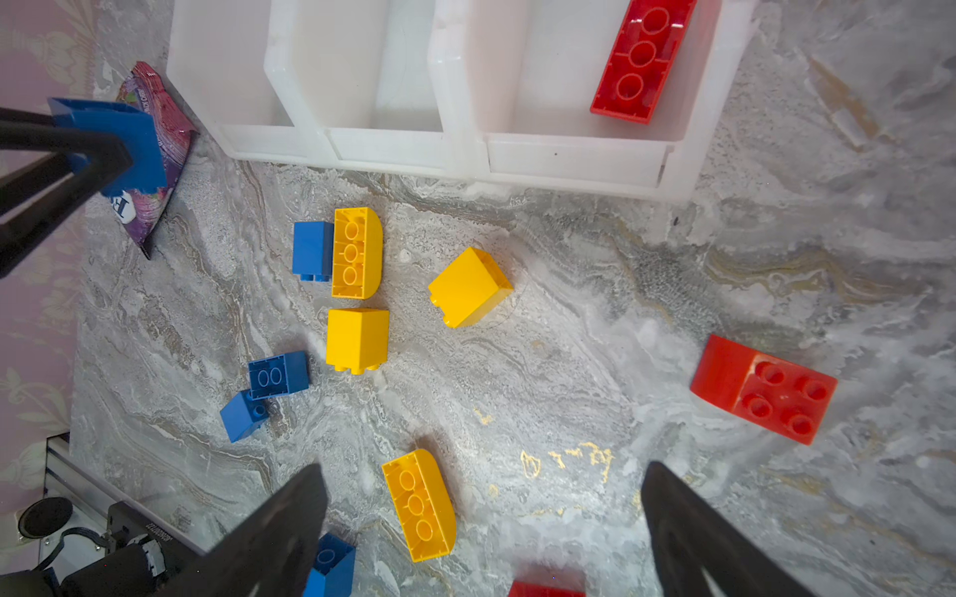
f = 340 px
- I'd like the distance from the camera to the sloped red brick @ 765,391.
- about 163 mm
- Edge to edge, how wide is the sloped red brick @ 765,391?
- about 31 mm
